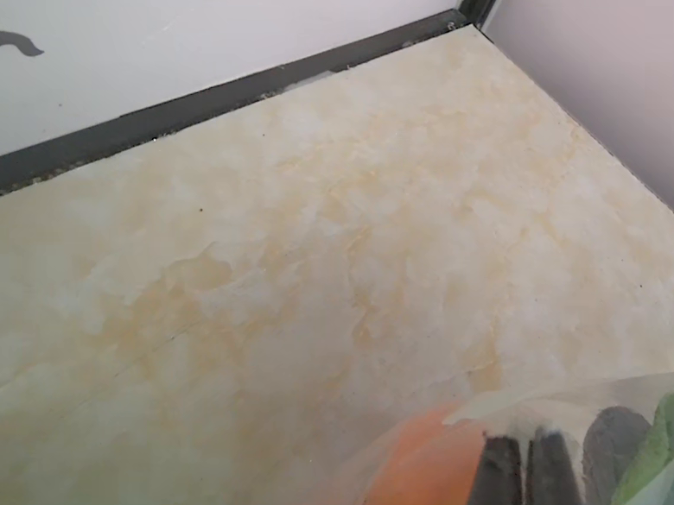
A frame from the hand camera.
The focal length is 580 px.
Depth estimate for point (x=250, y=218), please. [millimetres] About 440 millimetres.
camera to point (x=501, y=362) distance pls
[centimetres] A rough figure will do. It's about 43 centimetres away.
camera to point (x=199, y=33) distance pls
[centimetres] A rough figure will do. Close to 48 centimetres.
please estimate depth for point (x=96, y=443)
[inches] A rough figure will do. The camera is 14 inches from point (x=96, y=443).
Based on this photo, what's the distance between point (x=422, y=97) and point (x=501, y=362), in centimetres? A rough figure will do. My estimate is 26 centimetres.
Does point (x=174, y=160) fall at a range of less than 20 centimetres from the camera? nope
